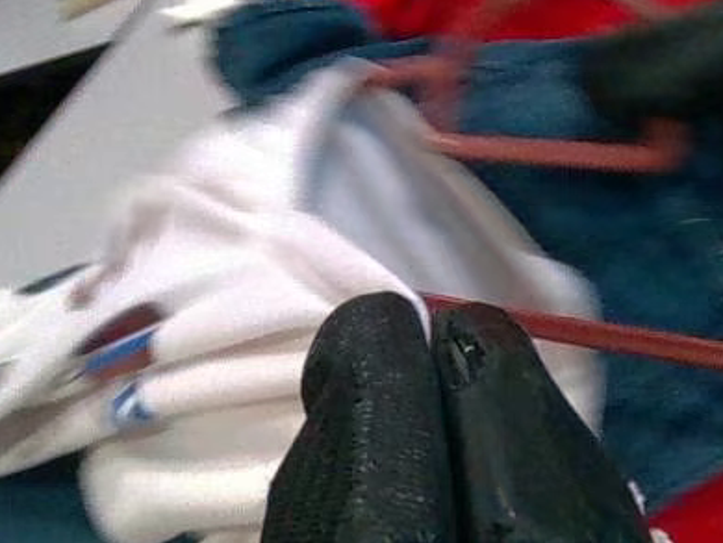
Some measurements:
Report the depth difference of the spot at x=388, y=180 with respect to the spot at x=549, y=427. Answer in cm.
15.2

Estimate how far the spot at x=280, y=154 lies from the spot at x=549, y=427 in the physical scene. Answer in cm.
14.9

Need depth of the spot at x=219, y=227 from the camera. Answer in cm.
18.7

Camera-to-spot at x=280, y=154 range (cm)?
20.5

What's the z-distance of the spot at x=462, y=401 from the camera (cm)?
7.3

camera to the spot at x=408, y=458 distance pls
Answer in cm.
6.5

